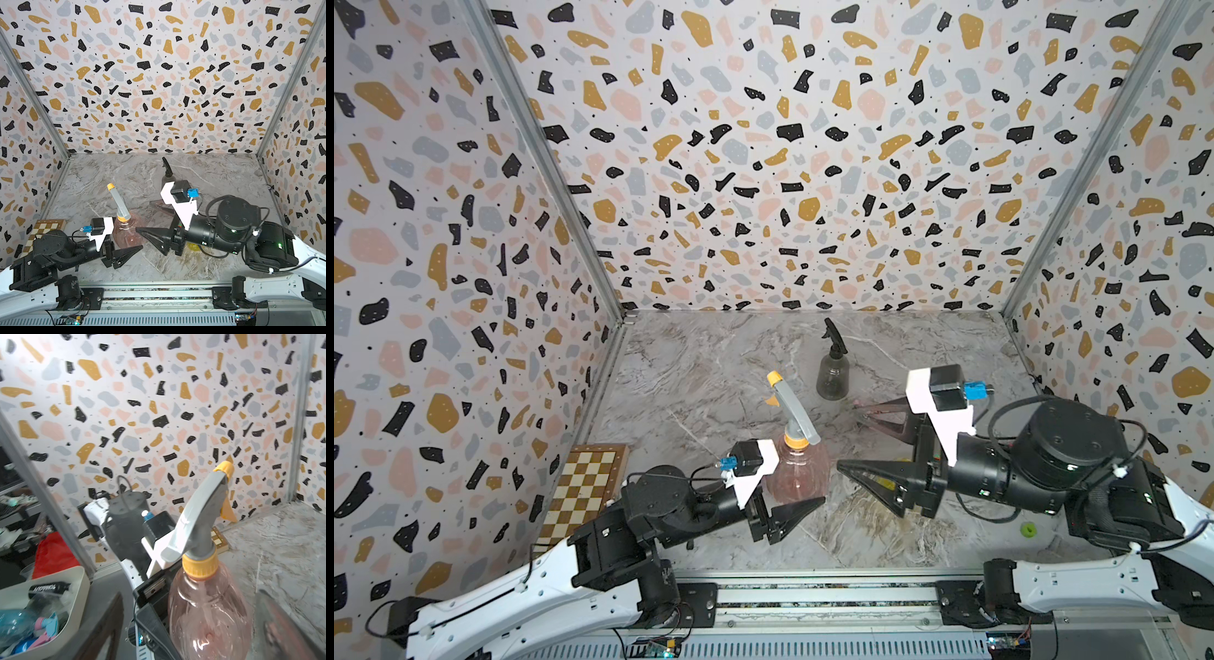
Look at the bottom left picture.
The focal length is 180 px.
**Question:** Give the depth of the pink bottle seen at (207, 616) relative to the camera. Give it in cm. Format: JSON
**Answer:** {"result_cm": 14.8}

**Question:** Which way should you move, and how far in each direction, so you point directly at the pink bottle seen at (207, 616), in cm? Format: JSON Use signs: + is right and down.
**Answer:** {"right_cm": 1.4, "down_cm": 6.0}

